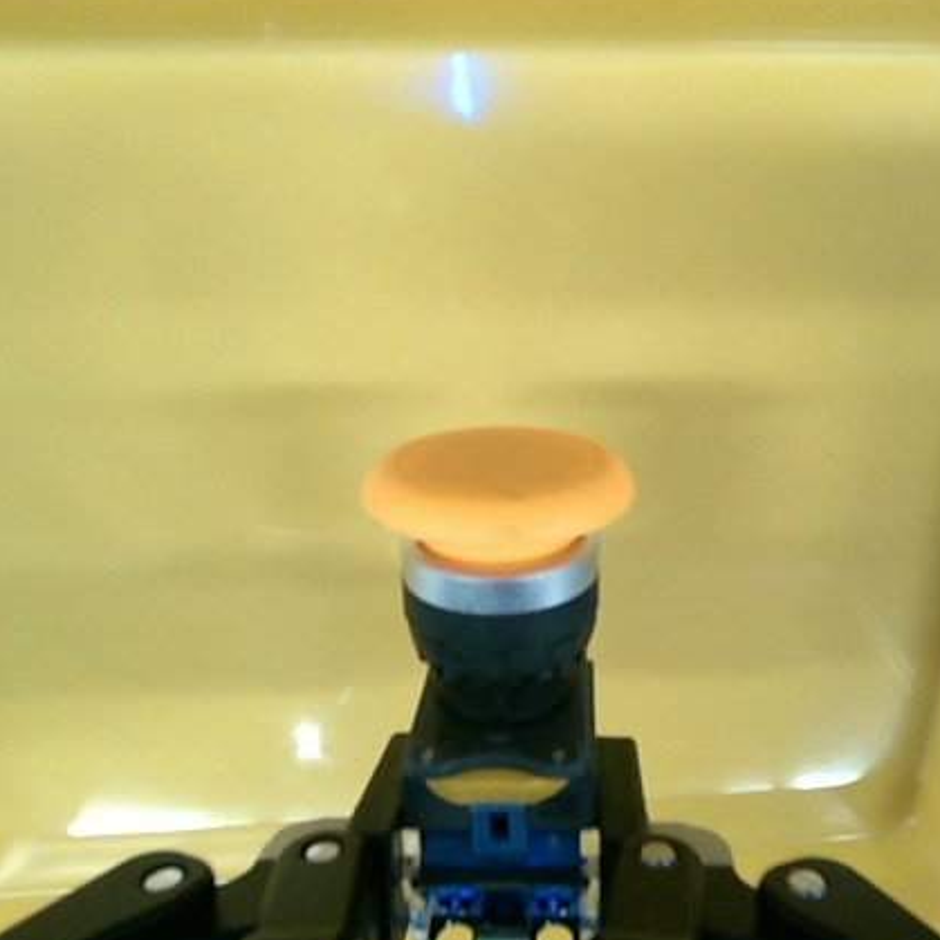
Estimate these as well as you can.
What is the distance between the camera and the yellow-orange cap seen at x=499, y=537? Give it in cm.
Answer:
around 12.9 centimetres
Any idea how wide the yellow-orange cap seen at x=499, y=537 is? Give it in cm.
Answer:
around 4.3 centimetres
